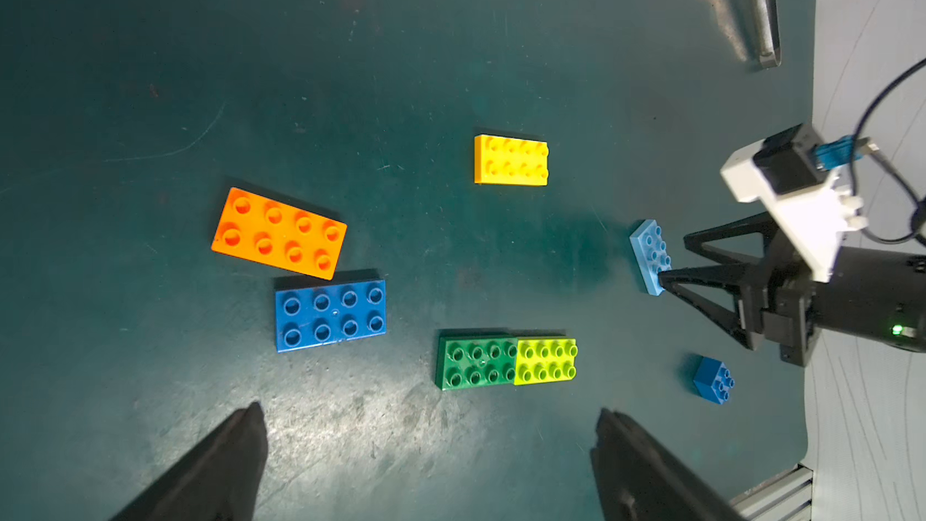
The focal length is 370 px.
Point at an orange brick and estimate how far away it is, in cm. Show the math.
Position in the image: (269, 233)
Endpoints: (270, 265), (289, 205)
Size in the image = sqrt((289 - 270)^2 + (265 - 205)^2) = 63 px
Physical size ≈ 3.3 cm
Distance from the camera = focal length * physical size / size in the image = 370 * 3.3 / 63 = 19.4 cm
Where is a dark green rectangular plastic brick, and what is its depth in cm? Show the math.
Position in the image: (475, 362)
Endpoints: (475, 337), (476, 386)
Size in the image = sqrt((476 - 475)^2 + (386 - 337)^2) = 49 px
Physical size ≈ 3.3 cm
Distance from the camera = focal length * physical size / size in the image = 370 * 3.3 / 49 = 24.9 cm
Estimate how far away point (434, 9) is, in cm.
25.4
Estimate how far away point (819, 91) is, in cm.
60.1
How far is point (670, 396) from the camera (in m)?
0.391
